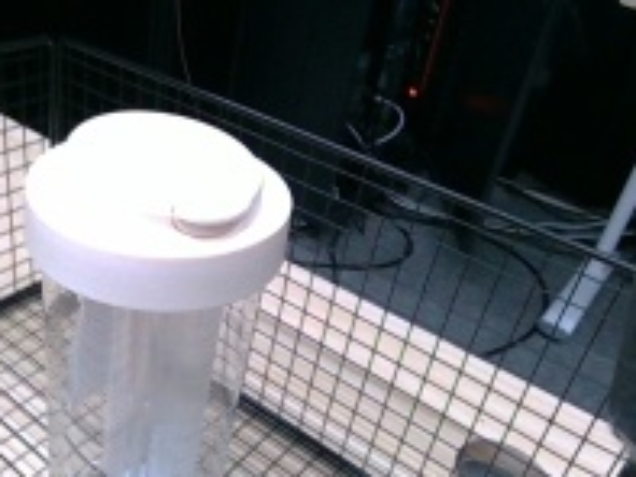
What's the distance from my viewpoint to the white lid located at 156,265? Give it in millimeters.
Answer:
187 mm
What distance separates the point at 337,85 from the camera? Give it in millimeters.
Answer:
1634 mm
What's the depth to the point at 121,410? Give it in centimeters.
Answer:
22.2 cm
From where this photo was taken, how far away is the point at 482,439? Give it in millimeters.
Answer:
401 mm
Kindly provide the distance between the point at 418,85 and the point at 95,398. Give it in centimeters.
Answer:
191.5 cm
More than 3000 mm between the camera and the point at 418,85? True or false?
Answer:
False
